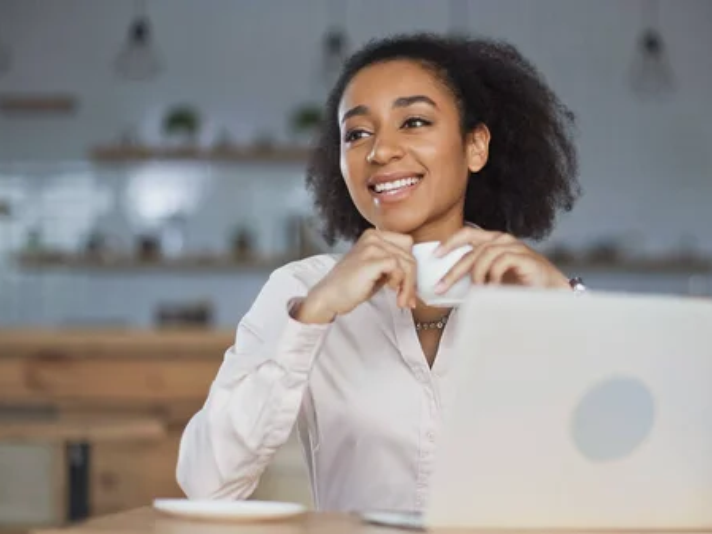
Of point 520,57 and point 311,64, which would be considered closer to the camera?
point 520,57

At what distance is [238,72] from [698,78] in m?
2.39

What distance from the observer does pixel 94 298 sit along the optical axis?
7.16 metres

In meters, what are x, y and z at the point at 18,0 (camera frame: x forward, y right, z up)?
(7.24, -1.76, 1.39)

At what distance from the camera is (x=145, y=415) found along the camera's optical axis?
4.57 meters

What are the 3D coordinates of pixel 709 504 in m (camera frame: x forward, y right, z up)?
(1.04, 0.27, -0.18)

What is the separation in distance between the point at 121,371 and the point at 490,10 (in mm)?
3418

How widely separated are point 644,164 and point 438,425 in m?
5.73

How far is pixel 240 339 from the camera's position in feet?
5.23

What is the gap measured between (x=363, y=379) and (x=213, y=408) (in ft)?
0.91

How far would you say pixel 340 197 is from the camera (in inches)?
79.9

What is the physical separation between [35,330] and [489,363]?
396cm

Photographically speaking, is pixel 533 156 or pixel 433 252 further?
pixel 533 156

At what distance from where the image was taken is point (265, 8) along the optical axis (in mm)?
7186

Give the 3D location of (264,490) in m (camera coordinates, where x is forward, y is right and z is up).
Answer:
(4.31, -0.29, -0.70)

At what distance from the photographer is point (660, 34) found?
7186 millimetres

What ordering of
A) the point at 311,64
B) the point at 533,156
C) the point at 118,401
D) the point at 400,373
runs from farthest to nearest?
the point at 311,64, the point at 118,401, the point at 533,156, the point at 400,373

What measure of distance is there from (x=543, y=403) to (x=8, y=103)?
642 centimetres

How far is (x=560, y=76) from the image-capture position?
722 centimetres

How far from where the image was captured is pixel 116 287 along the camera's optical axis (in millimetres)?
7146

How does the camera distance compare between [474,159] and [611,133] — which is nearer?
[474,159]

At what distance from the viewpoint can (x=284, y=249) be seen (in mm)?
7019

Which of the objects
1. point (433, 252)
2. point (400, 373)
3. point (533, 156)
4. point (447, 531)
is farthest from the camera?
point (533, 156)
